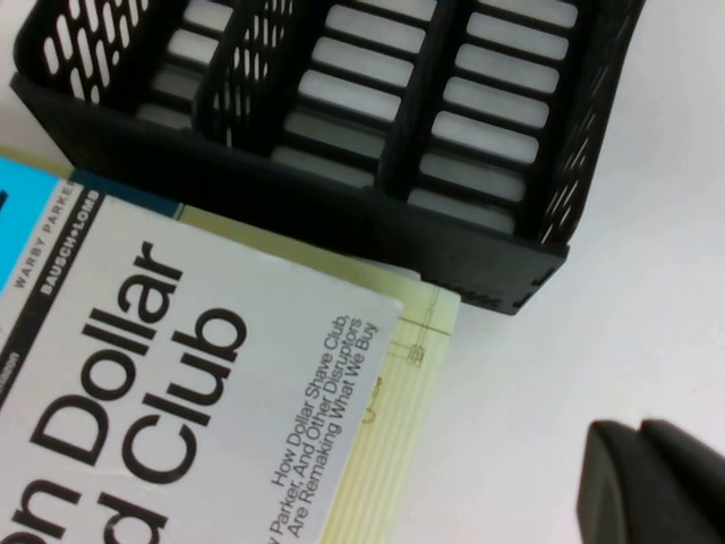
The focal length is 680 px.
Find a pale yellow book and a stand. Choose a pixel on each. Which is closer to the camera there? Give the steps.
Pale yellow book: pixel (398, 442), depth ~ 23.5 cm
Stand: pixel (340, 215), depth ~ 29.9 cm
Compare the depths: 23.5 < 29.9
Closer: pale yellow book
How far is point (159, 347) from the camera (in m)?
0.219
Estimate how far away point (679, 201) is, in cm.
38.7
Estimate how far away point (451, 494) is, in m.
0.334
